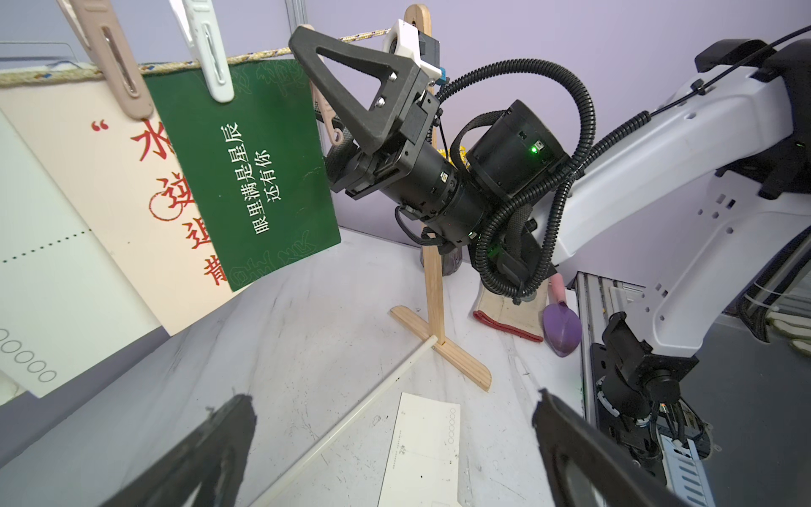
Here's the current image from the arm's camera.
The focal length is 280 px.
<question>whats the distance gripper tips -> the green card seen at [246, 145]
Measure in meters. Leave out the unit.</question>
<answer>0.191</answer>
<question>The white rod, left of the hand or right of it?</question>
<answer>left</answer>
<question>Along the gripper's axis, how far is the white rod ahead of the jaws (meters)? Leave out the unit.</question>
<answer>0.174</answer>
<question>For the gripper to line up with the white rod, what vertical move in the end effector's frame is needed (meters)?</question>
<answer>down by 0.315</answer>
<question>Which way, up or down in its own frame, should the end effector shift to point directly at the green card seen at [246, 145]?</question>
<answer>up</answer>
